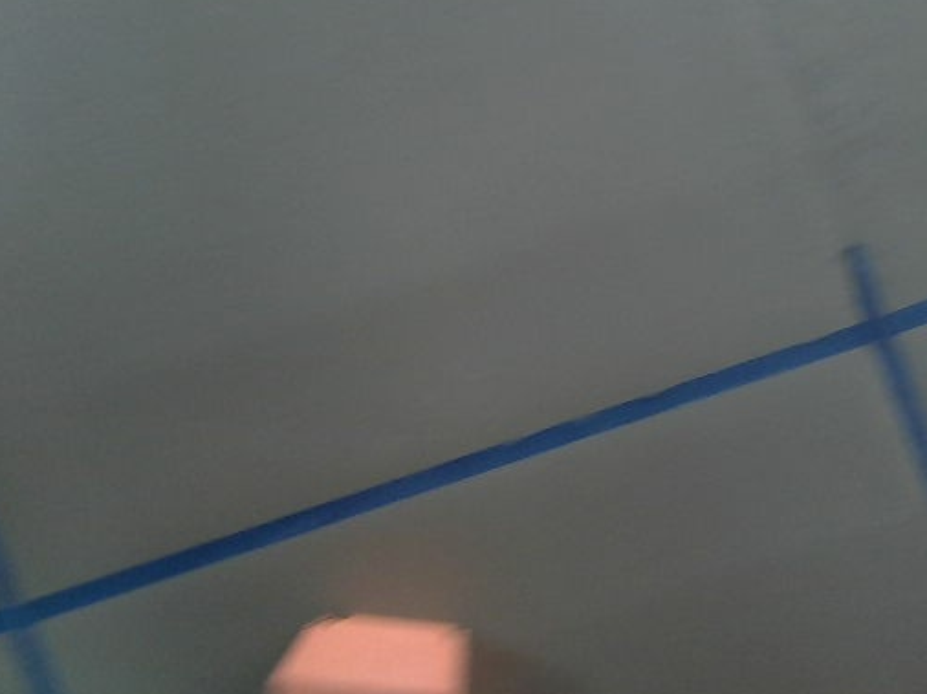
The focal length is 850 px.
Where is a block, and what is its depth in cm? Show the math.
Position in the image: (359, 660)
Edge pixels: (281, 661), (468, 661)
Apparent size = 468 - 281 = 187 px
True size ~ 7.8 cm
Distance from the camera = focal length * true size / apparent size = 850 * 7.8 / 187 = 35.5 cm
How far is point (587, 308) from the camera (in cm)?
36.1
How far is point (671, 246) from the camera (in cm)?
36.1
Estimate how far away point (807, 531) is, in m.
0.364
